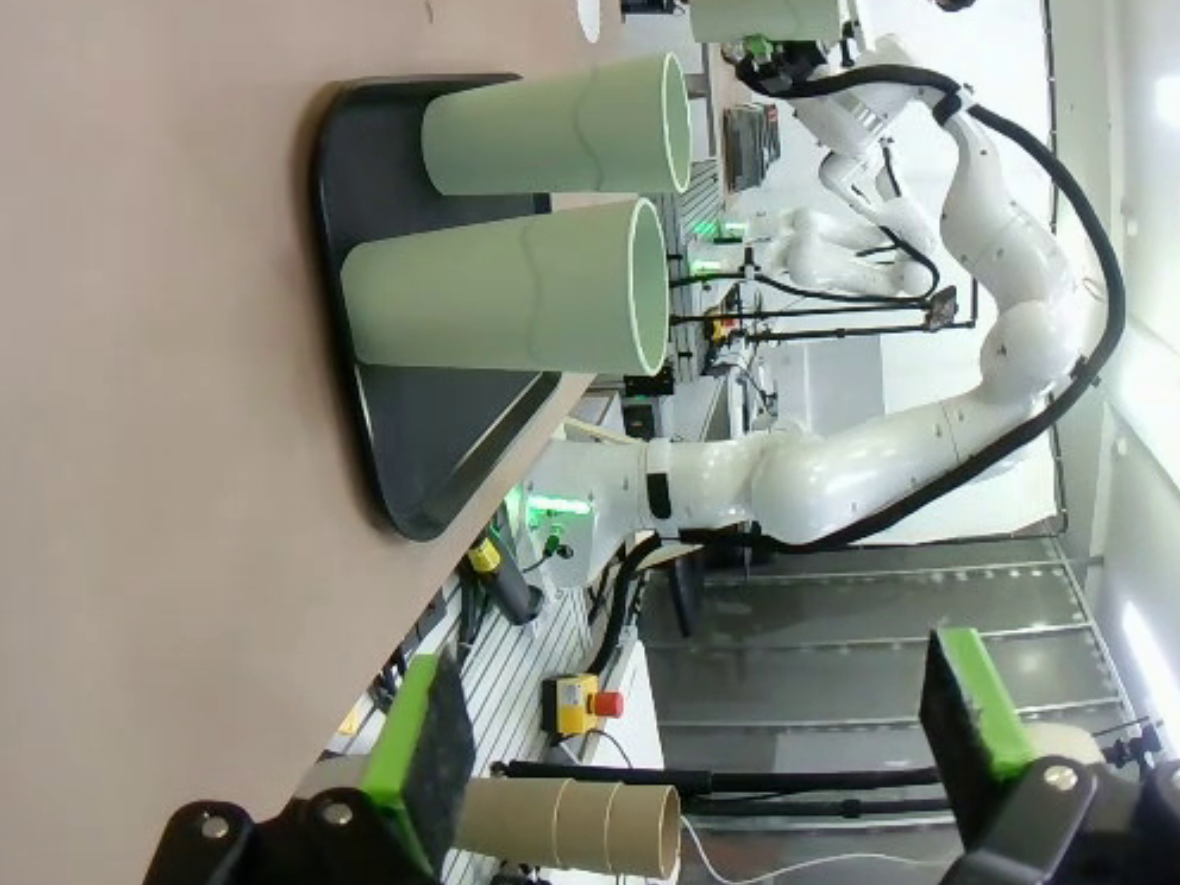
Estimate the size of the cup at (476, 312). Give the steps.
True size: about 16.4 cm
Opposite edges: (354, 332), (666, 283)
Size in pixels = sqrt((666 - 354)^2 + (332 - 283)^2) = 316 px
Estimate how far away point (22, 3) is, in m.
0.200
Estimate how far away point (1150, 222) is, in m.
3.514
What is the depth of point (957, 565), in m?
4.832
